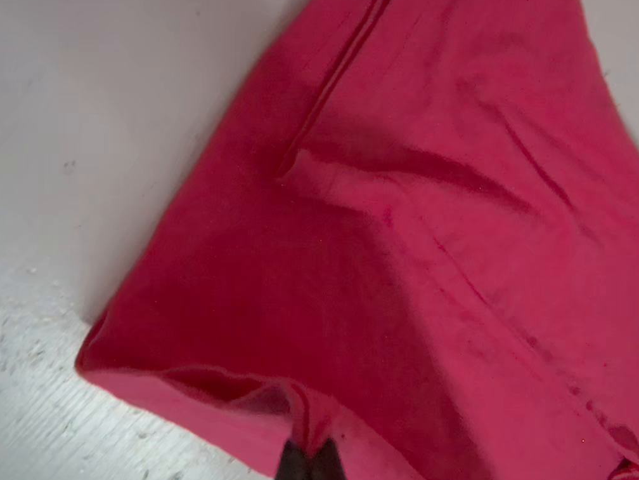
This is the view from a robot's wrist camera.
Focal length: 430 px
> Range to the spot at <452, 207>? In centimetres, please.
18.6 centimetres.
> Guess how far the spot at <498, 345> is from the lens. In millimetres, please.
245 millimetres.
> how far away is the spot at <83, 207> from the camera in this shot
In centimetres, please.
13.4 centimetres.
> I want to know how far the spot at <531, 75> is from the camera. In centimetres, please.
18.8 centimetres.
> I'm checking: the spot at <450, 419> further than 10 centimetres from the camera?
Yep.
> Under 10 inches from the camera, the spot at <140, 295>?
Yep.
